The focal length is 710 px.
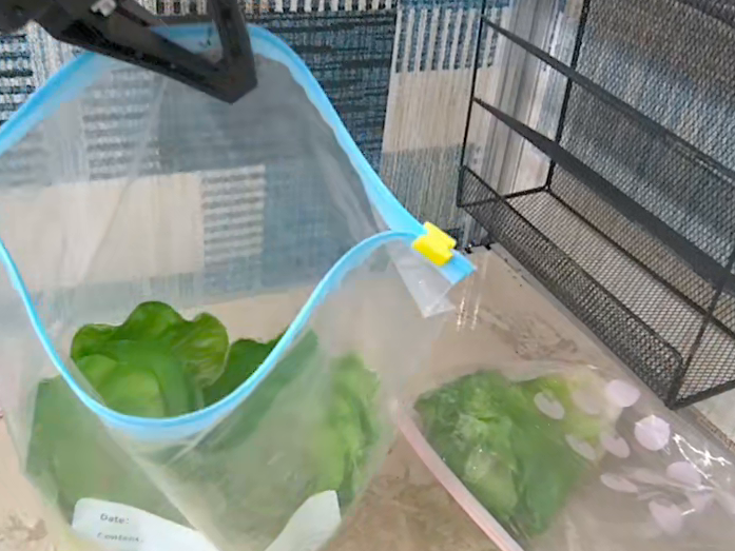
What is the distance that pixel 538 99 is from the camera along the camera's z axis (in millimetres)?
833

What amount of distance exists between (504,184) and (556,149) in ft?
0.462

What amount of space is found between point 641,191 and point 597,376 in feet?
0.723

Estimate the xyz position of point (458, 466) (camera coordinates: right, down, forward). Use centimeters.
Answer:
(6.4, 12.8, 49.8)

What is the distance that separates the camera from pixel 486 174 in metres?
0.890

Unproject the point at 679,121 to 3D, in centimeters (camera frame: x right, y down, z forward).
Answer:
(28.3, -12.7, 67.4)

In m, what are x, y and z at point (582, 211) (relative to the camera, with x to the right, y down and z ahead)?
(0.232, -0.061, 0.789)

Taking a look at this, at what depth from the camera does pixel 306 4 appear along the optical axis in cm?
72.5

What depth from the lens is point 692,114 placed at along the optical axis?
66.2 cm

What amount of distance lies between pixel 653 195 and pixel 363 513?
407 mm

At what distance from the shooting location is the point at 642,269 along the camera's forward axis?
0.717m

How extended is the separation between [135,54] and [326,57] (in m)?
0.522

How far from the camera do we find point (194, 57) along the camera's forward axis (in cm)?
27.5

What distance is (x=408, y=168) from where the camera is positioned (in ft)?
2.866

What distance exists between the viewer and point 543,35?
31.85 inches

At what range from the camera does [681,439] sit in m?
0.538
